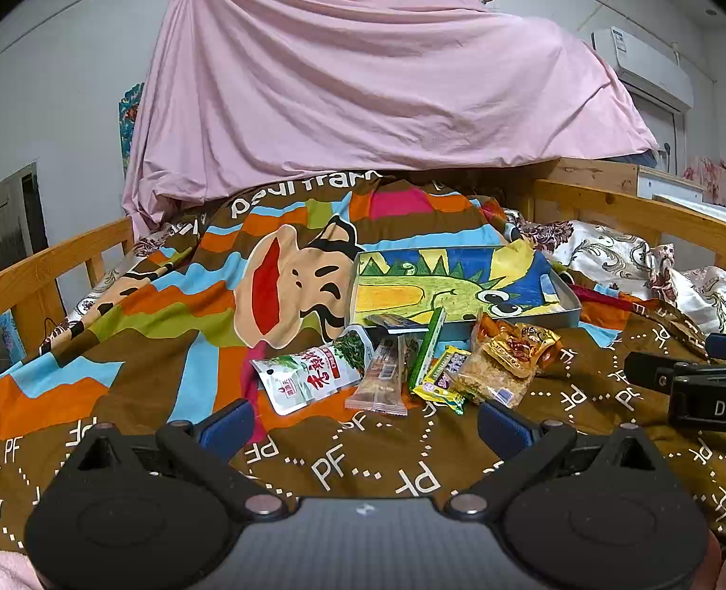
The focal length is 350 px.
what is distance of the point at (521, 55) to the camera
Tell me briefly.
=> 709 millimetres or so.
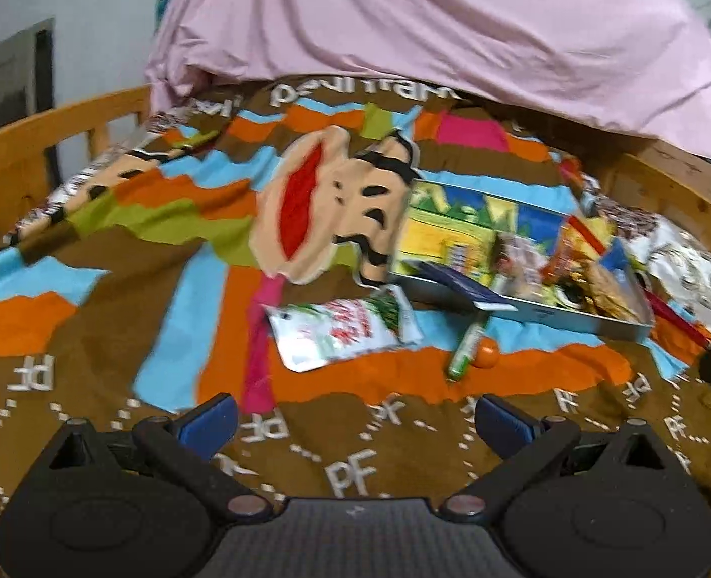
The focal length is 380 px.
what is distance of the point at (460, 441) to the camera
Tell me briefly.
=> 252 millimetres or so.
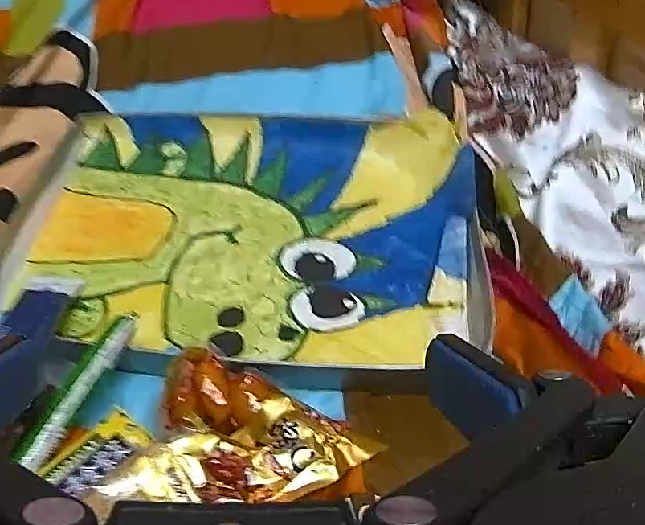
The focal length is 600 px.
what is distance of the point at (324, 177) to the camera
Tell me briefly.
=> 504 millimetres or so.
